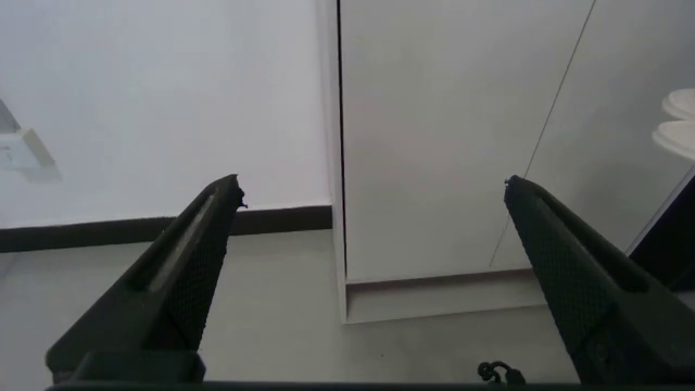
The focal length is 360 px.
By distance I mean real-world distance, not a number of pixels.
The point at <88, 164> lies at a distance from the point at <139, 167> of about nine centimetres.
The difference in camera distance, the point at <83, 260> minus the point at <430, 116>, is thirty-six centimetres.
Of the point at <139, 167> and the point at <72, 40>, the lower depth value goes to the point at <72, 40>.
